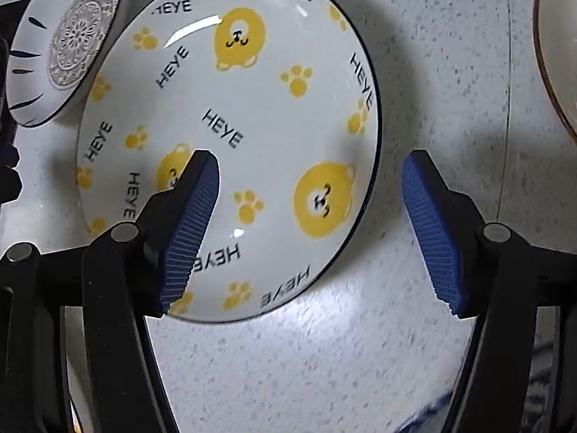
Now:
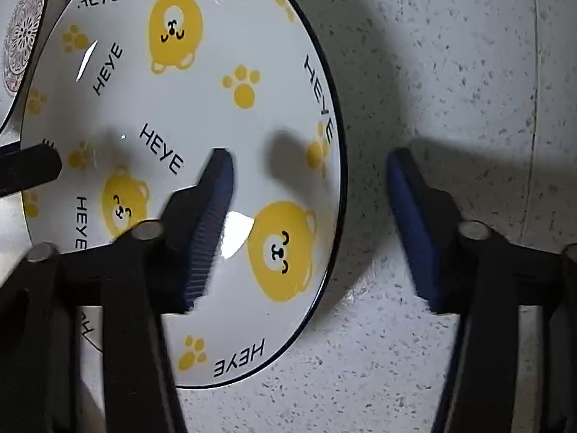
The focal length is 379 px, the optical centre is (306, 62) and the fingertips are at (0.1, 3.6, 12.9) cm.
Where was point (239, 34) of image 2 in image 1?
[297, 42]
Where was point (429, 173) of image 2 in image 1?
[434, 144]
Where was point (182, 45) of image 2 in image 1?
[246, 50]
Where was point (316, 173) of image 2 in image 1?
[356, 135]
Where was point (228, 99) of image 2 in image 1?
[284, 90]
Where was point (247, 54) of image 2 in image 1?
[303, 57]
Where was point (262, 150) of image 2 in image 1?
[310, 127]
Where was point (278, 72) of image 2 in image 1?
[327, 70]
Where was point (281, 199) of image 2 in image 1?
[325, 161]
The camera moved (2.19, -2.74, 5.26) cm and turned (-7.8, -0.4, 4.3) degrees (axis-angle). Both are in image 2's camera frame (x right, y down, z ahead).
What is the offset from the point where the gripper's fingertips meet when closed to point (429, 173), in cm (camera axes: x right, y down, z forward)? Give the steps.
Same point in image 1: (434, 144)
Lens distortion: small
Corrected for the turn = (434, 144) rotated by (7.8, 0.4, -4.3) degrees = (438, 82)
Shift in y = 82 - 173 = -91 px
Pixels from centre = 82 - 62 = 20 px
Depth = (focal length × move down - pixels from centre × move ahead) / shift = (379 × (-2.74) - 20 × 5.26) / (-91) = (-1038.46 - 105.2) / (-91) = -1143.66 / (-91) = 12.6 cm
Right of the camera ≈ 4.4 cm
Down from the camera ≈ 3.9 cm
From the fingertips = (right, down, depth) - fingertips = (4.4, 3.9, 12.6) - (0.1, 3.6, 12.9) = (4.3, 0.3, -0.3) cm
Is that point where the fingertips would close? maybe
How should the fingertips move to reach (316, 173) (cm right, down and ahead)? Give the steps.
Same point in image 1: (356, 135)
Lens distortion: small
Corrected for the turn = (356, 135) rotated by (7.8, 0.4, -4.3) degrees = (361, 79)
Shift in y = 79 - 173 = -94 px
Pixels from centre = 79 - 62 = 17 px
Depth = (focal length × move down - pixels from centre × move ahead) / shift = (379 × (-2.74) - 17 × 5.26) / (-94) = (-1038.46 - 89.42) / (-94) = -1127.88 / (-94) = 12.0 cm
Right of the camera = (x - centre x) × depth / focal length = (316 - 306) × 12.0 / 379 = 0.3 cm
Down from the camera = (y - centre y) × depth / focal length = (173 - 62) × 12.0 / 379 = 3.5 cm
From the fingertips = (right, down, depth) - fingertips = (0.3, 3.5, 12.0) - (0.1, 3.6, 12.9) = (0.2, -0.1, -0.9) cm
Is that point where the fingertips would close? yes
